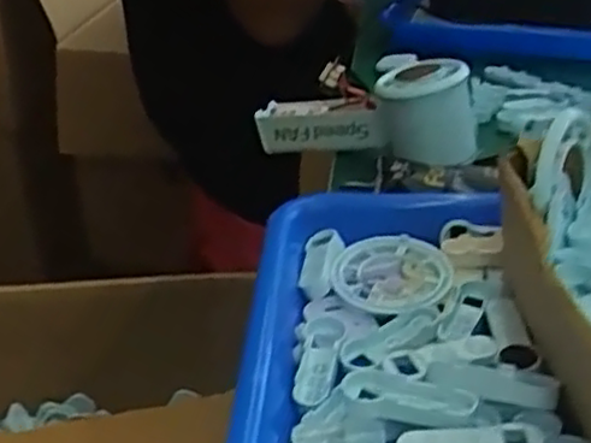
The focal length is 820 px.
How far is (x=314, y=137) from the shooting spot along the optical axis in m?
0.55

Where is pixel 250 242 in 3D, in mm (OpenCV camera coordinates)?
(-71, 34, 1314)

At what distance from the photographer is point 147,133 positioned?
4.239 ft

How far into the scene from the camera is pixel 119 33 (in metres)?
1.19

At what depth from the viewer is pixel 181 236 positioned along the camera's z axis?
138.4 centimetres

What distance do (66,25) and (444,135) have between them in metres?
0.89

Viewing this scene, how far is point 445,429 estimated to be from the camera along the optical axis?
11.57 inches

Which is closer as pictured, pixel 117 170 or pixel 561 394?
pixel 561 394

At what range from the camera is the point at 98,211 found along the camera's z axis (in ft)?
4.66

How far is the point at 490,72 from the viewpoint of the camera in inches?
24.47

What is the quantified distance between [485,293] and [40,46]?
108.4cm

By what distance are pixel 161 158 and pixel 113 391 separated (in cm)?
52.7

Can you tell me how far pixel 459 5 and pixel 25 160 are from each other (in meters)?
0.86

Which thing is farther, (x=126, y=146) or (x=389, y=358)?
(x=126, y=146)

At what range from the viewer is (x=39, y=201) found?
1448 millimetres

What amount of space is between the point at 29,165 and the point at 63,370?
0.67 m

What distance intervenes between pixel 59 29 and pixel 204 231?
1.258ft

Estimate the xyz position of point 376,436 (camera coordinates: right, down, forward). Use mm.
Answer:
(30, 79, 302)

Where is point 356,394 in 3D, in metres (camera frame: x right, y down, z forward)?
(0.024, 0.067, 0.317)

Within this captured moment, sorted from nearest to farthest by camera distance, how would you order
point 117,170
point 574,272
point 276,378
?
point 574,272
point 276,378
point 117,170

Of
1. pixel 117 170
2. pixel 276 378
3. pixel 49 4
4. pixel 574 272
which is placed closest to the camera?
pixel 574 272

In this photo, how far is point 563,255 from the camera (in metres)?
0.31

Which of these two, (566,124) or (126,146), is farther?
(126,146)
